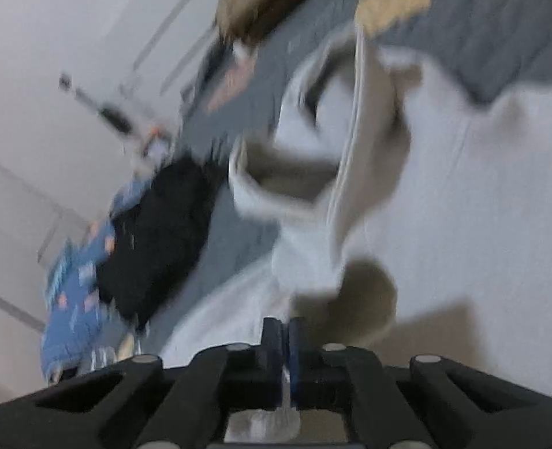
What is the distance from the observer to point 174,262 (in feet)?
2.106

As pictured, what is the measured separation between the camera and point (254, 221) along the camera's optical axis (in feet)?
1.902

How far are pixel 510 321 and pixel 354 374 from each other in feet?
0.495

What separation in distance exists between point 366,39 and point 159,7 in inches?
58.74

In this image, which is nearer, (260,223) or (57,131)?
(260,223)

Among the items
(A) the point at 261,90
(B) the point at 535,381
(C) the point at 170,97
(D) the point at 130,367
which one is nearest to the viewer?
(D) the point at 130,367

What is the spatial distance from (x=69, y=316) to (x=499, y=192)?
1.091 meters

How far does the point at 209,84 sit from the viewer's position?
153.8cm

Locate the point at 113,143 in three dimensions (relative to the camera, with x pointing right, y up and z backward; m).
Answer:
(-0.840, 0.417, -2.091)

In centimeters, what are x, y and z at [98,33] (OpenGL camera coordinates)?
(-79.6, 85.0, -167.5)

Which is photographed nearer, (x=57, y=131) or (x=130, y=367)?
(x=130, y=367)

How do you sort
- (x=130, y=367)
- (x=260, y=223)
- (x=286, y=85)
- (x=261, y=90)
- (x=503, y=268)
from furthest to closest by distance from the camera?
1. (x=261, y=90)
2. (x=286, y=85)
3. (x=260, y=223)
4. (x=503, y=268)
5. (x=130, y=367)

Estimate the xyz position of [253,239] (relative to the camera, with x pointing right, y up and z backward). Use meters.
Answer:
(-0.028, -0.019, -0.547)

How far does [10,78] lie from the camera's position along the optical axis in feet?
6.007

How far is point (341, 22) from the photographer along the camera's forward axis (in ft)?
2.601

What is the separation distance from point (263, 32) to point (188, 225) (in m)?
0.822

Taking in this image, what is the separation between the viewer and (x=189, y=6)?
1.516 m

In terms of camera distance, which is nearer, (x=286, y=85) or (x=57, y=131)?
(x=286, y=85)

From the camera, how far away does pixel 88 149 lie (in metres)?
2.123

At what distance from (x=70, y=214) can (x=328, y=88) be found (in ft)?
7.917

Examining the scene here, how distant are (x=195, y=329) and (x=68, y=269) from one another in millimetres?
950

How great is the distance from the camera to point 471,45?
391 mm

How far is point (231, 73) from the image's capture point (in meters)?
1.359
